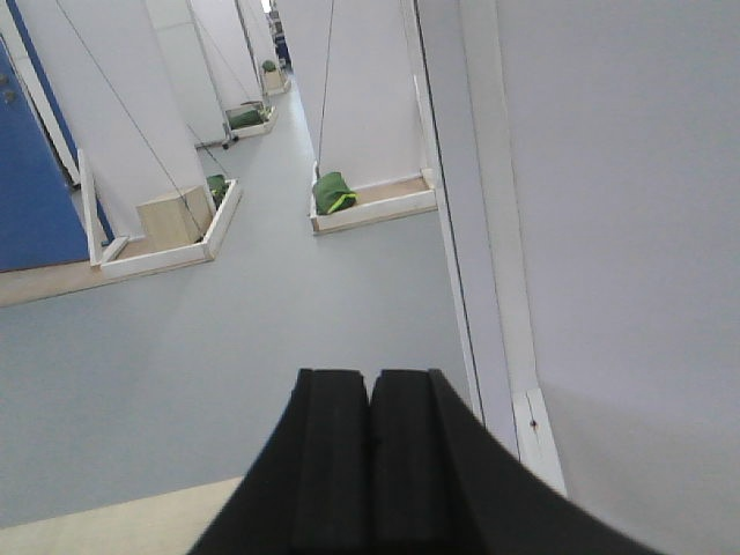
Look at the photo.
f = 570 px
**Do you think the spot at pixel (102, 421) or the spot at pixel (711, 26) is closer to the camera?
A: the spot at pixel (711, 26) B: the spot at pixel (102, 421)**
A: the spot at pixel (711, 26)

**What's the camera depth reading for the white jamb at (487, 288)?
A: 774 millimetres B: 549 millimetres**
B: 549 millimetres

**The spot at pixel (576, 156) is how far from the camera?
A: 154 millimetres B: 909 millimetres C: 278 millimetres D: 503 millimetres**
D: 503 millimetres

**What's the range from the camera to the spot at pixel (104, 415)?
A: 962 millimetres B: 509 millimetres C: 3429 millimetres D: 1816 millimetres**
D: 1816 millimetres

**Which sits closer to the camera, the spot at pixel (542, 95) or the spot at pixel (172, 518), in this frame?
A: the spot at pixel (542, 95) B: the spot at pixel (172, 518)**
A: the spot at pixel (542, 95)

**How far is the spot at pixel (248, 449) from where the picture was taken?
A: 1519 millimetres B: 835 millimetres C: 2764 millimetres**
A: 1519 millimetres

